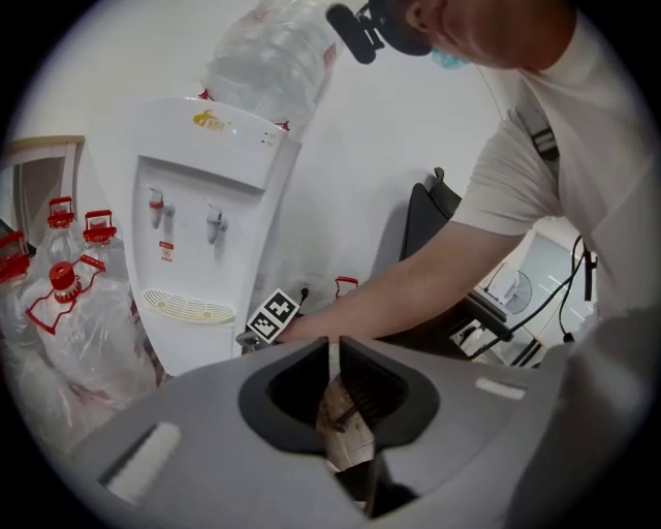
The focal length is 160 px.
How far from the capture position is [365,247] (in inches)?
27.96

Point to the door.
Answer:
(191,346)

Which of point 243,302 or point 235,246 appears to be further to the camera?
point 243,302

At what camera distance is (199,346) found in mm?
336

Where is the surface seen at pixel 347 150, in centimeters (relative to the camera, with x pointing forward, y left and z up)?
(48.4, -5.4, 40.3)

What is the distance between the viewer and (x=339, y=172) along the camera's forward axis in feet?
1.692

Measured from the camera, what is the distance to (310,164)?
47.4cm

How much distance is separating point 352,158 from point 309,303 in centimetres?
66.6

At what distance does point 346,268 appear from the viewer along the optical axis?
2.406 feet

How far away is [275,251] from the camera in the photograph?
0.585 metres

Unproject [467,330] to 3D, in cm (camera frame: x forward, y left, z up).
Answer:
(131.7, -148.0, -73.8)

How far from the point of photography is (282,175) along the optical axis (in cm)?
22.7

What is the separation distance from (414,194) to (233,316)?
718 millimetres

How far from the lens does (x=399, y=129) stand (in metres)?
0.488

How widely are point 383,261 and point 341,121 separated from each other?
650 mm

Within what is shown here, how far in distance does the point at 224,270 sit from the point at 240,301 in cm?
7.8

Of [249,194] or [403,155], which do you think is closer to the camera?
[249,194]
